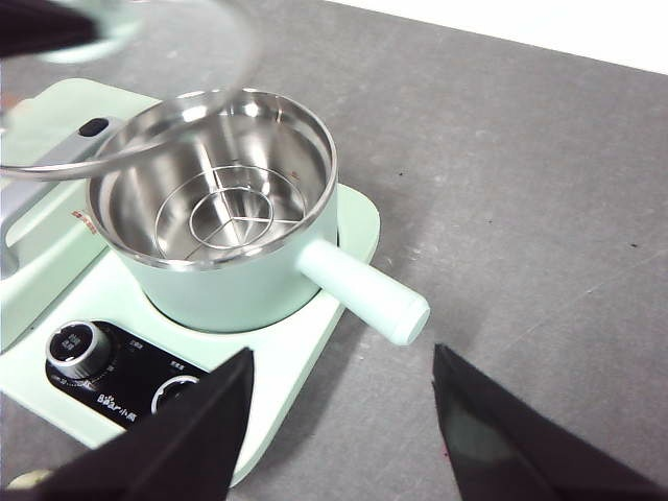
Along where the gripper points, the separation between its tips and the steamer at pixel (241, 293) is 0.15 meters.
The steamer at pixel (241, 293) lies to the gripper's left.
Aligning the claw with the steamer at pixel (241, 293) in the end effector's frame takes 0.06 meters to the left and 0.06 meters down.
